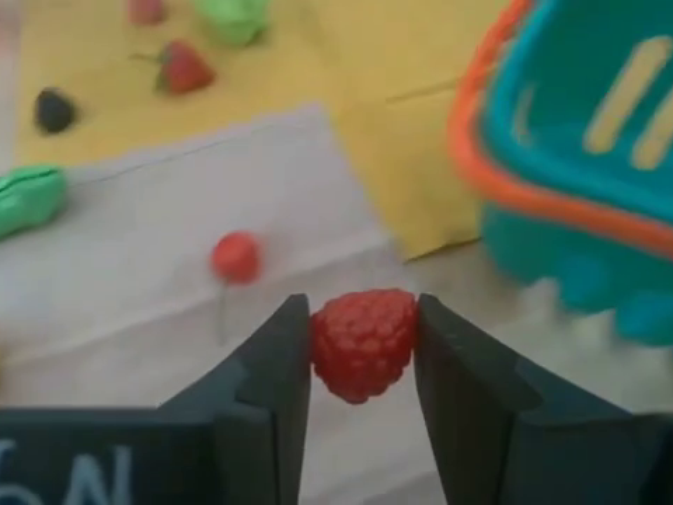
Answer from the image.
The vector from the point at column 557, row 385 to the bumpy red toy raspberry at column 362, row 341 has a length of 3.8 cm.
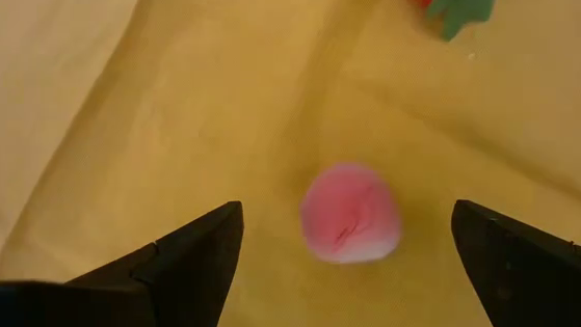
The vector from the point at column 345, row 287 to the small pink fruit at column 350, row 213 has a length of 3.1 cm.
